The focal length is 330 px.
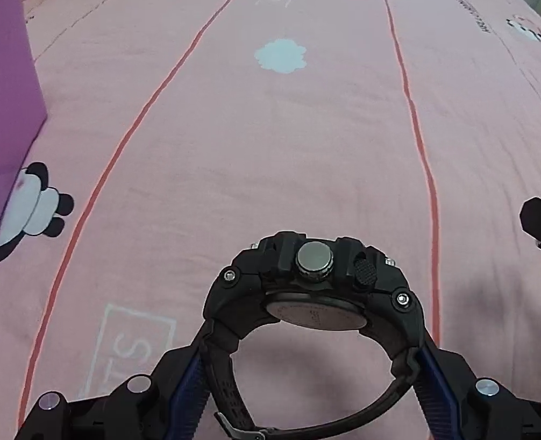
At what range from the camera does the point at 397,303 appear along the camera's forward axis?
8.1 cm

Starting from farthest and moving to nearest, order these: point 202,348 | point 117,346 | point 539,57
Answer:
point 539,57, point 117,346, point 202,348

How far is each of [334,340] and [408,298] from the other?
0.352 feet

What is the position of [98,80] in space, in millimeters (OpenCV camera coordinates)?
(-194, -153, 306)

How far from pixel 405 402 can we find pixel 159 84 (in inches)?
13.28

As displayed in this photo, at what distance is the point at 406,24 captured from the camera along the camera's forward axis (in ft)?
1.395

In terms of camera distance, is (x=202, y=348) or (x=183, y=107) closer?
(x=202, y=348)

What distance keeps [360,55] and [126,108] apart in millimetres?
267

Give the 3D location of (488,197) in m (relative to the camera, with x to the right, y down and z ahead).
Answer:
(0.188, -0.022, 0.241)

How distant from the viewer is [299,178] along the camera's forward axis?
24.0 centimetres

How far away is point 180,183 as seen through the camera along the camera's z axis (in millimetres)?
232

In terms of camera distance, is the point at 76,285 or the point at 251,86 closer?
the point at 76,285

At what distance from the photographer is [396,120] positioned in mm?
288

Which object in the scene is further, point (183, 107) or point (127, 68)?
point (127, 68)

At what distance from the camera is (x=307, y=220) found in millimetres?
220

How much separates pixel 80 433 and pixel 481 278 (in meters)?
0.245

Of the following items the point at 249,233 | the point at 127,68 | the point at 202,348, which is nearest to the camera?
the point at 202,348

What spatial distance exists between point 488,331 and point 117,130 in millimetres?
332

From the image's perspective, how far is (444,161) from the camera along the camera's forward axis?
0.261 metres

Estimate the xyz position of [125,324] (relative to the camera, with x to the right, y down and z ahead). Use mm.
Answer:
(-88, 60, 177)

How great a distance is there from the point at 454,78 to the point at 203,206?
1.153 feet

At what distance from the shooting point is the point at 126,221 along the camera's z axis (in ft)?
0.700

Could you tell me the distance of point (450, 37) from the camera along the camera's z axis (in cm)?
42.2
